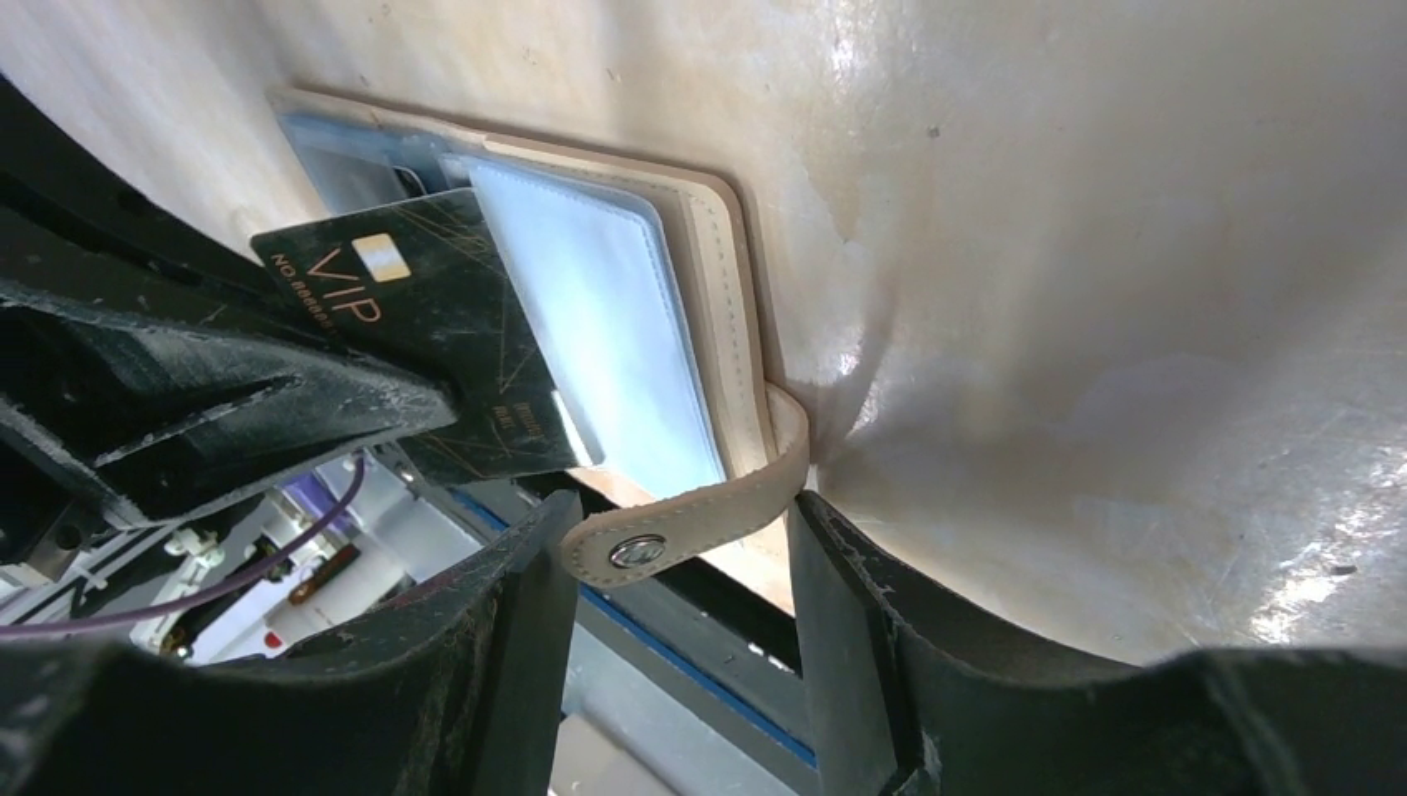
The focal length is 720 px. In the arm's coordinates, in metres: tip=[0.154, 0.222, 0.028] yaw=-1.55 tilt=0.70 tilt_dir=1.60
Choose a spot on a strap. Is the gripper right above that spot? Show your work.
Strap: at (628, 543)
Where the gripper would land: (716, 470)
Gap right in the picture ≈ 0.008 m (measured in the arm's xy plane; from this camera angle, the point appears left of the landing spot)
Gap up in the picture ≈ 0.023 m (measured in the arm's xy plane; from this camera angle, the point appears below the landing spot)
Picture right, in the arm's axes = (cos(yaw), sin(yaw)) = (cos(-1.55), sin(-1.55)) = (0.021, -1.000)
Picture up, in the arm's axes = (-sin(yaw), cos(yaw)) = (1.000, 0.021)
Move = gap right × picture right + gap up × picture up = 0.008 × (0.021, -1.000) + 0.023 × (1.000, 0.021) = (0.023, -0.008) m
Goal = tip + move = (0.154, 0.222) + (0.023, -0.008) = (0.177, 0.214) m
Length of the move = √(0.023² + (-0.008)²) = 0.024 m
Lined up (within 0.02 m)? 0.024 ≥ 0.02, so no
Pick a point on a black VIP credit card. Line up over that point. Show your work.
Black VIP credit card: at (394, 277)
Where the gripper would land: (716, 470)
Gap right in the picture ≈ -0.078 m
Gap up in the picture ≈ 0.023 m
Picture right, in the arm's axes = (cos(yaw), sin(yaw)) = (cos(-1.55), sin(-1.55)) = (0.021, -1.000)
Picture up, in the arm's axes = (-sin(yaw), cos(yaw)) = (1.000, 0.021)
Move = gap right × picture right + gap up × picture up = -0.078 × (0.021, -1.000) + 0.023 × (1.000, 0.021) = (0.021, 0.078) m
Goal = tip + move = (0.154, 0.222) + (0.021, 0.078) = (0.175, 0.300) m
Length of the move = √(0.021² + 0.078²) = 0.081 m
Already lined up (within 0.02 m)? 0.081 ≥ 0.02, so no
